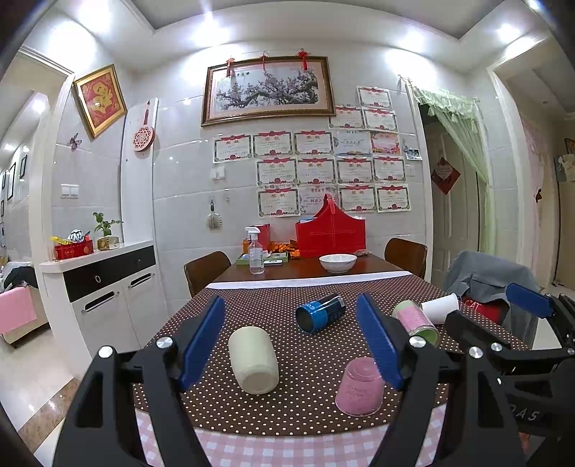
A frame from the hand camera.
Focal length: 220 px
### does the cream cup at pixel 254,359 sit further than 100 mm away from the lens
yes

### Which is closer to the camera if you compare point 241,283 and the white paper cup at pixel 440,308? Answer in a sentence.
The white paper cup at pixel 440,308 is the nearer one.

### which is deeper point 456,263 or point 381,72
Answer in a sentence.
My answer is point 381,72.

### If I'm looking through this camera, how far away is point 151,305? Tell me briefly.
1340 mm, roughly.

